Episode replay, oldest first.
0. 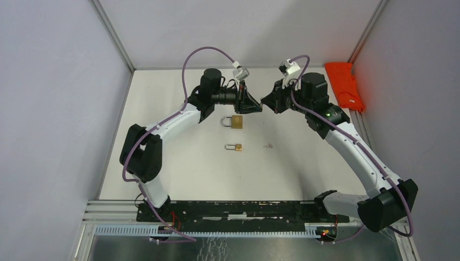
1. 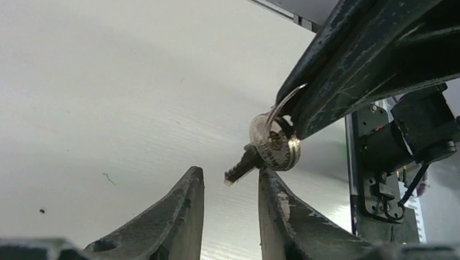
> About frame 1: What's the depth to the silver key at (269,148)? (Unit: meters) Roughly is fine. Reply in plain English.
Looks like 0.12 m.
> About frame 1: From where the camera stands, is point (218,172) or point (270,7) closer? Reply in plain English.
point (218,172)
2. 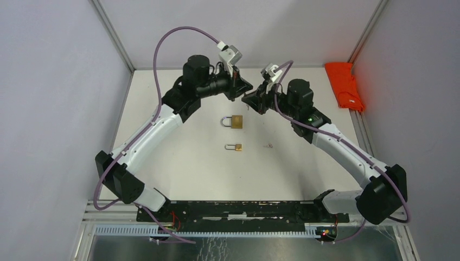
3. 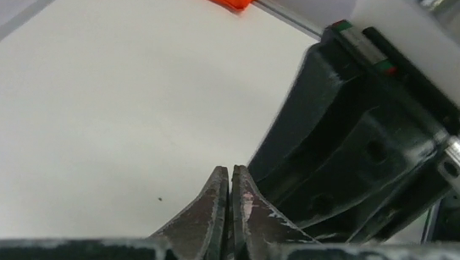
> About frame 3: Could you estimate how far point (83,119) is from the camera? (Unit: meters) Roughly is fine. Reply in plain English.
The depth is 0.53 m.
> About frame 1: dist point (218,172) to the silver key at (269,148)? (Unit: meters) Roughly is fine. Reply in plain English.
My estimate is 0.32 m.
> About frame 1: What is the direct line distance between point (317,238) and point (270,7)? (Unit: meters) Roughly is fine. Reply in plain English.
I get 0.62 m.
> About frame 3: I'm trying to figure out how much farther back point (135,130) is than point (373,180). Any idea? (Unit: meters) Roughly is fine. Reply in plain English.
Approximately 0.41 m.
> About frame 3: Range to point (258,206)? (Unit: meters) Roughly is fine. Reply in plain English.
Roughly 0.10 m.
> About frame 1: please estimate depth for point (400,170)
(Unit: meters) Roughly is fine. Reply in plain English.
Its depth is about 0.54 m.
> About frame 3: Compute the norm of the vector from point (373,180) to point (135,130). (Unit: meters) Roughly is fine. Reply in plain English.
I'd say 0.45 m.
